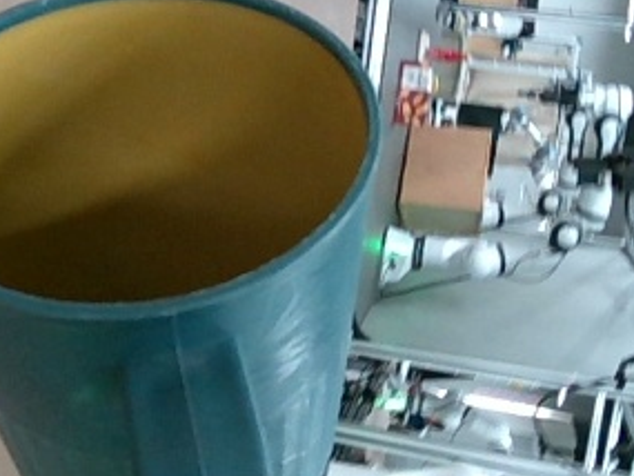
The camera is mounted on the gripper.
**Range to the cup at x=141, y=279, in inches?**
7.8 in.

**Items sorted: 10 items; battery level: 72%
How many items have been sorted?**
10 items have been sorted.

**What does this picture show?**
It shows a close-up of a teal cup with a yellow interior, with a robot workspace in the background.

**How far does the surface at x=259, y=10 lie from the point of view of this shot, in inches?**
6.3 in.

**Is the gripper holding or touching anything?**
No gripper fingers can be seen, so it isn't clear whether the cup close to the camera is being held or touched.

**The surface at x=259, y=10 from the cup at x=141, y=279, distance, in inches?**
2.8 in.

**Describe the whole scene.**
A large teal cup with a yellow inside fills the left side of the view, very close to the camera. Behind it, on the right, is a grey work surface with white and black robot arms and a brown cardboard box. Metal framing and some cluttered equipment can be seen around the surface.

